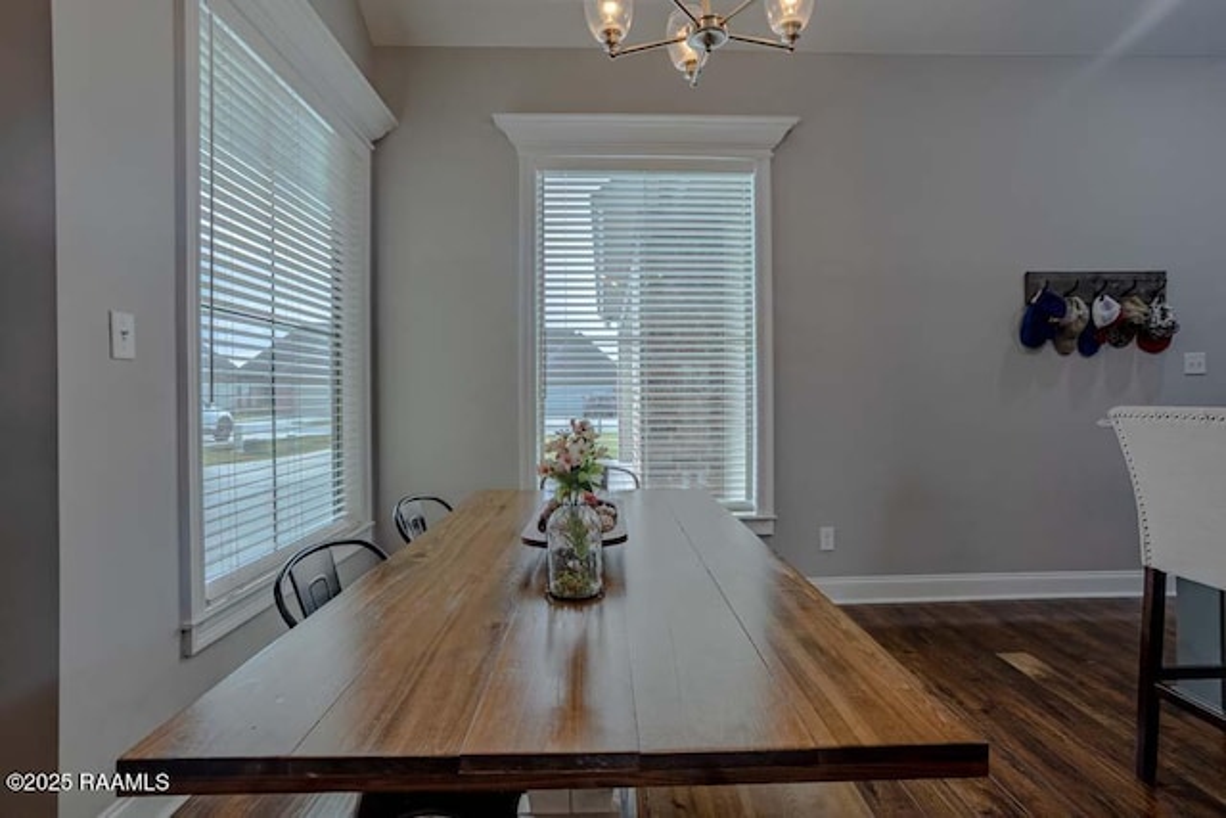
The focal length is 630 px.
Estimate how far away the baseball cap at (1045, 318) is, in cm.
332.0
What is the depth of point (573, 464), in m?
1.32
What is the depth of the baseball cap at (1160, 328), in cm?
333.9
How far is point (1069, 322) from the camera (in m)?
3.32
